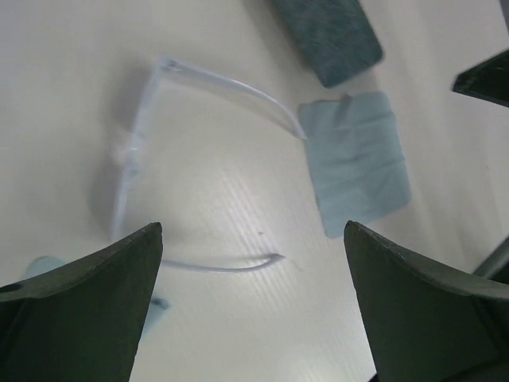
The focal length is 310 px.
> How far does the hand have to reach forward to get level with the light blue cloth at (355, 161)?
Something like 15.5 cm.
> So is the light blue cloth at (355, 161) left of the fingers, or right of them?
Right.
